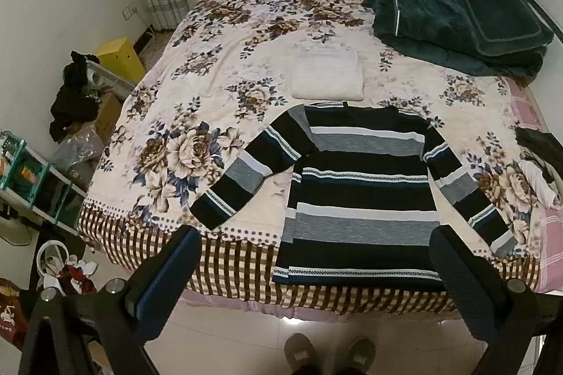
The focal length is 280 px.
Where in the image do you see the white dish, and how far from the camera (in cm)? I don't see any white dish in this image.
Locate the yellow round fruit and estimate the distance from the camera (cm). I can't spot any yellow round fruit.
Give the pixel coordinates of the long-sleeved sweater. (359, 195)
